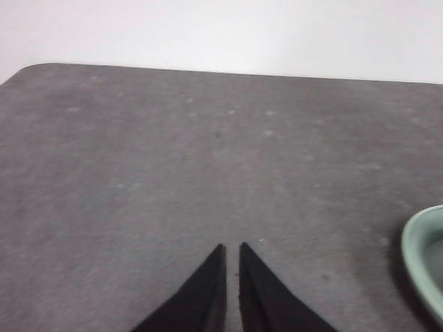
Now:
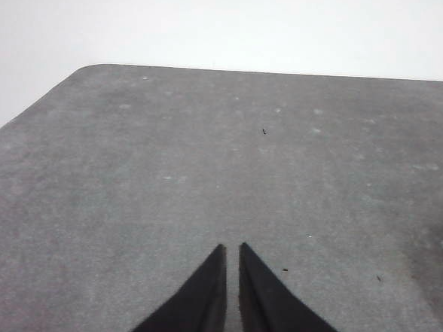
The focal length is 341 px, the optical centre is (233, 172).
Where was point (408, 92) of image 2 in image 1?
[354, 92]
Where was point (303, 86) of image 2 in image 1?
[256, 87]
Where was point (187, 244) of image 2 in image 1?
[140, 254]
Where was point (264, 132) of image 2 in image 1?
[217, 135]
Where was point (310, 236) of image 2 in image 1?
[261, 239]
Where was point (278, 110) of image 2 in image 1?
[231, 112]
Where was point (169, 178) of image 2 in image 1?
[121, 185]
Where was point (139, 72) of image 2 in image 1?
[88, 72]
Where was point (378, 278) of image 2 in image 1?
[324, 277]
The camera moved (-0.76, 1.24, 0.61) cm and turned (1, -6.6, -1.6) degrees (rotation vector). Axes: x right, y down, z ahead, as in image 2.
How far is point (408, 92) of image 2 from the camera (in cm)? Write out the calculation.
Same point in image 1: (354, 92)
Lens distortion: small
Corrected for the turn = (354, 92) rotated by (-1, 6.6, 1.6) degrees = (402, 99)
Shift in y = 99 - 92 = 7 px, too small to triangulate
Depth ≈ 64.9 cm
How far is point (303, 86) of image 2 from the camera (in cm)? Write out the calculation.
Same point in image 1: (256, 87)
Lens distortion: small
Corrected for the turn = (256, 87) rotated by (-1, 6.6, 1.6) degrees = (298, 93)
Shift in y = 93 - 86 = 7 px, too small to triangulate
Depth ≈ 64.8 cm
